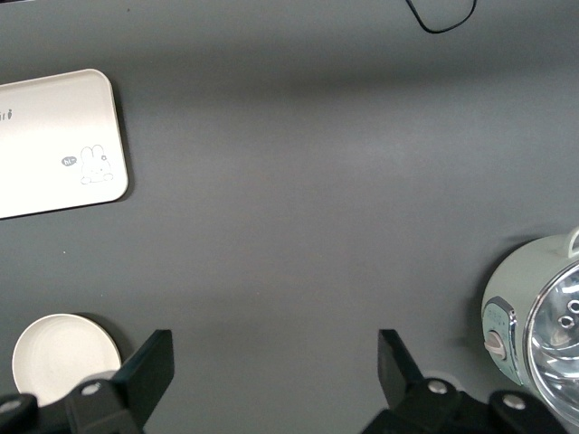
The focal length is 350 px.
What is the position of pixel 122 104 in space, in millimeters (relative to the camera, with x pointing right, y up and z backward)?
(-287, 193, -589)

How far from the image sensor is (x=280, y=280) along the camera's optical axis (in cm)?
59.2

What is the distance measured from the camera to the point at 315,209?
1.897 feet

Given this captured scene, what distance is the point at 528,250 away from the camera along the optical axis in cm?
50.6

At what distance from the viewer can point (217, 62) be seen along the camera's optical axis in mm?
572

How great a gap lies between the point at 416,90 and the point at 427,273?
295mm

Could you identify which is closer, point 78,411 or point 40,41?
point 78,411

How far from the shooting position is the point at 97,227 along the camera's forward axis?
23.99 inches

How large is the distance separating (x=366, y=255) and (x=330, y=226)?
0.251ft

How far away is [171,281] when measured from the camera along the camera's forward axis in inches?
23.88

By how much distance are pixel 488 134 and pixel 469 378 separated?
1.324 feet

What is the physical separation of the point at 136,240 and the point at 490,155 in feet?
1.983

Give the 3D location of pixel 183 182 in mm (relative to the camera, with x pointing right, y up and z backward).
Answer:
(-184, 61, -591)

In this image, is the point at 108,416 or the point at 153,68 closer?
the point at 108,416

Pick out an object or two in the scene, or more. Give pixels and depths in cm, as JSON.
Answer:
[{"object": "tray", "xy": [53, 144], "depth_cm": 60.0}]

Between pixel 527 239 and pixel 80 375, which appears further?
pixel 80 375

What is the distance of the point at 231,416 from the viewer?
61.8cm

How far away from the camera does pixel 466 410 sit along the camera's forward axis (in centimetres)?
10.0
